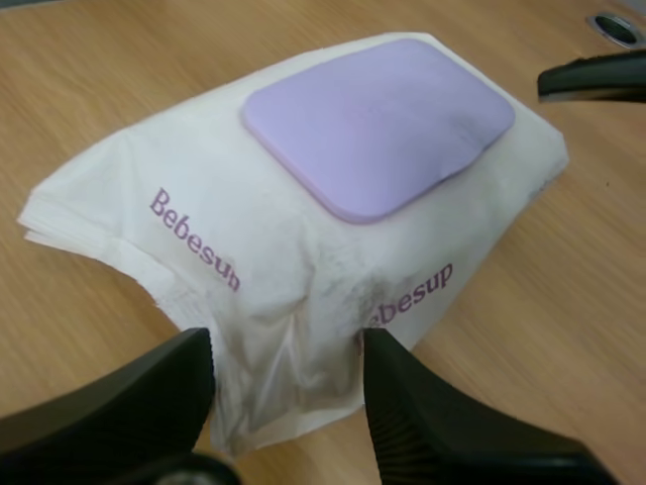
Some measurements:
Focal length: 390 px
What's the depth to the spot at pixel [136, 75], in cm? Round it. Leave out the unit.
23

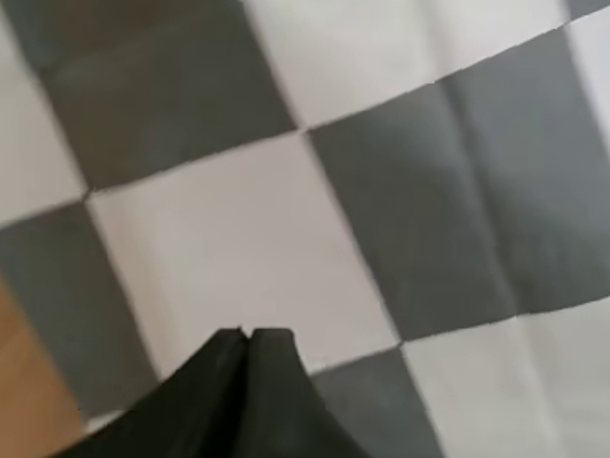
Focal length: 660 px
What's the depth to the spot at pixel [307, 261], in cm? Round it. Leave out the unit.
40

